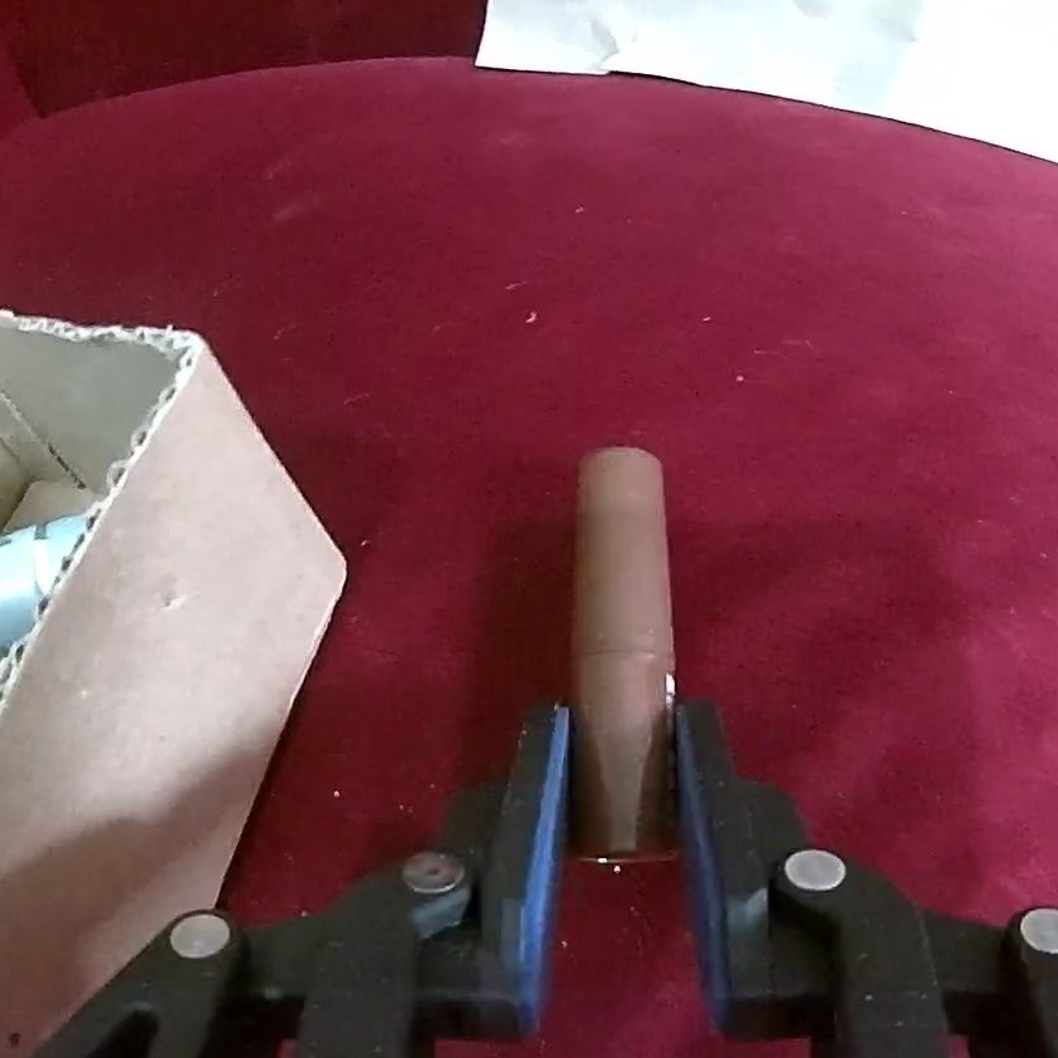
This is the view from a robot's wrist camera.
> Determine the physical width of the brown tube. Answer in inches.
It's about 0.6 inches across.
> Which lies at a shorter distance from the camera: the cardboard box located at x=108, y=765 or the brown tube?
The nearer one is the cardboard box.
